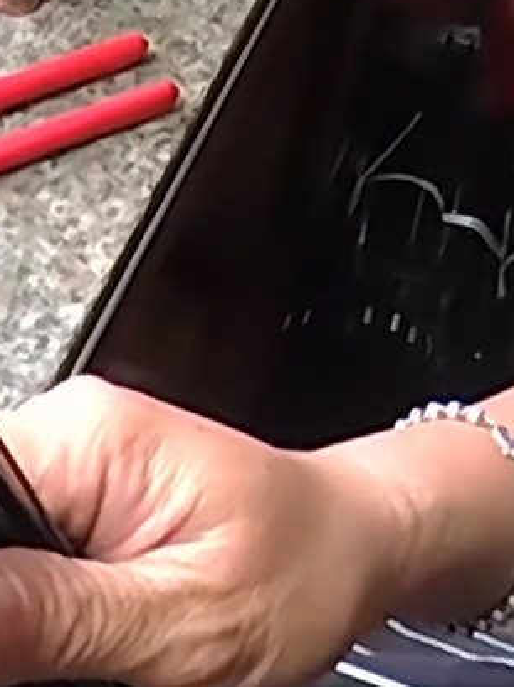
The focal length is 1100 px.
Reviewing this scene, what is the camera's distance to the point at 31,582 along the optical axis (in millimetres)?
182

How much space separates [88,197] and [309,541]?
0.212 m

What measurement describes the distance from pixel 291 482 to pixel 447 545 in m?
0.051

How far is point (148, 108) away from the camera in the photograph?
41.4 cm

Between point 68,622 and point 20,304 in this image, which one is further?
point 20,304

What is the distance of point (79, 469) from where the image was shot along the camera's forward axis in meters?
0.203

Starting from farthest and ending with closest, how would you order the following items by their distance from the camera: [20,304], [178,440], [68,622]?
[20,304] → [178,440] → [68,622]

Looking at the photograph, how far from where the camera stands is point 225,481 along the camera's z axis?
0.211 metres

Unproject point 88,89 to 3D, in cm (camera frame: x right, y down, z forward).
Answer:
(-6.6, -9.9, 42.0)

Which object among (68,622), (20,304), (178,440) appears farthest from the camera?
(20,304)

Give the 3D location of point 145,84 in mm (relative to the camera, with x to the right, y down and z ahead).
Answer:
(-43, -100, 418)

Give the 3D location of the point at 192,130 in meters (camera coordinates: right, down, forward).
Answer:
(-0.025, -0.083, 0.422)

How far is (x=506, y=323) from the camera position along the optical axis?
1062 mm

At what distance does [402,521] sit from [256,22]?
0.273 m

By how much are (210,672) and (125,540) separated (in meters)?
0.027

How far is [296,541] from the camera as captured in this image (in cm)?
22.0

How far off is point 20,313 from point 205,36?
145 millimetres

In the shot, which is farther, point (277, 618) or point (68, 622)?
point (277, 618)

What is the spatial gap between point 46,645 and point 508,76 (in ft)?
4.691

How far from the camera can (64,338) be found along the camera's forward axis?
374 millimetres

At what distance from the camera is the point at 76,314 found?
0.378m

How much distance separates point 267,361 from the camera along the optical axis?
1069 mm

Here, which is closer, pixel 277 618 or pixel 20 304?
pixel 277 618
